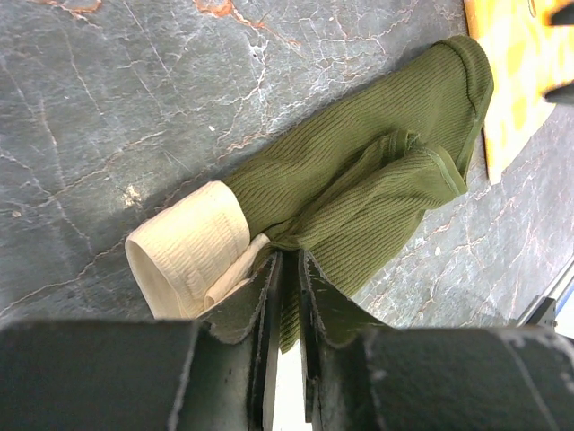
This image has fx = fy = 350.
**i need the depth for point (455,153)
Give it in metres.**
approximately 0.23 metres

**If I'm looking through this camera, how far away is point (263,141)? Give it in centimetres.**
approximately 15 centimetres

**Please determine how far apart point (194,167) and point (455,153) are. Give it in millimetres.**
approximately 176 millimetres

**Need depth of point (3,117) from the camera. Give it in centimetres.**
approximately 9 centimetres

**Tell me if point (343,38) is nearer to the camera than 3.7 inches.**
no

